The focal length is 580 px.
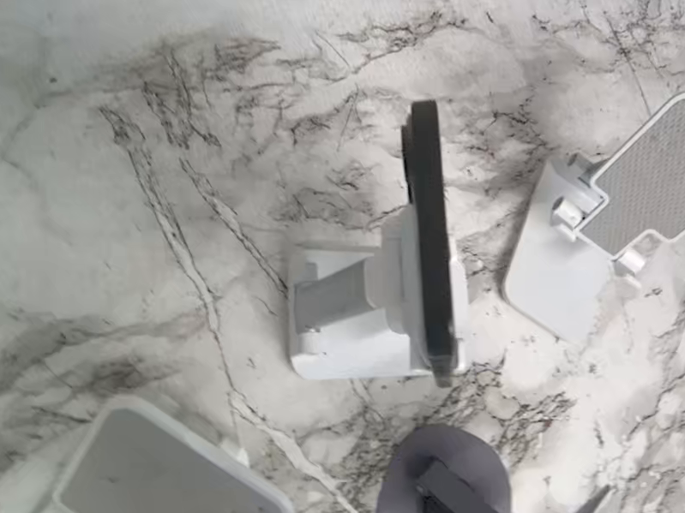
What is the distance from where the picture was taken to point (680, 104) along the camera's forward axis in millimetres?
285

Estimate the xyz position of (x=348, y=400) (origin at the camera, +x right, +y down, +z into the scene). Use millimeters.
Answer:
(5, 74, 313)

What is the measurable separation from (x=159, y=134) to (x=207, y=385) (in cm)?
12.8

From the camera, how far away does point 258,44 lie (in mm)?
346

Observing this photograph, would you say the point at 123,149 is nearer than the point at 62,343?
No

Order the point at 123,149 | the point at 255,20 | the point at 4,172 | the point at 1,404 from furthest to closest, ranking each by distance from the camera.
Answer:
1. the point at 255,20
2. the point at 123,149
3. the point at 4,172
4. the point at 1,404

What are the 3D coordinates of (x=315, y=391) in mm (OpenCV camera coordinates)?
(-13, 69, 307)

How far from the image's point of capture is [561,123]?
413mm

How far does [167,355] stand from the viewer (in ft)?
0.945

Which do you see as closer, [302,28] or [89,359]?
[89,359]

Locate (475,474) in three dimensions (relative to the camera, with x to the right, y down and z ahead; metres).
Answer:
(0.078, 0.118, 0.326)

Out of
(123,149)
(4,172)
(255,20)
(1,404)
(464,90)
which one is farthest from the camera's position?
(464,90)

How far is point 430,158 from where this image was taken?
0.156 metres

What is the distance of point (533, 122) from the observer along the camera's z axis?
40.3 centimetres

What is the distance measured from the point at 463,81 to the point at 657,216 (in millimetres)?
149

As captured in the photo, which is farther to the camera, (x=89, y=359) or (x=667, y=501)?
(x=667, y=501)

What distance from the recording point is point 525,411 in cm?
34.7

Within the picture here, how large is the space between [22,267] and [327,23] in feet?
0.716

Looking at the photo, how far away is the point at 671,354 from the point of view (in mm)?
396

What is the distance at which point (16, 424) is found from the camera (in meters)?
0.261

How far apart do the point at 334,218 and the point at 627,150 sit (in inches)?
6.44

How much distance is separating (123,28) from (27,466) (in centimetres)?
21.2
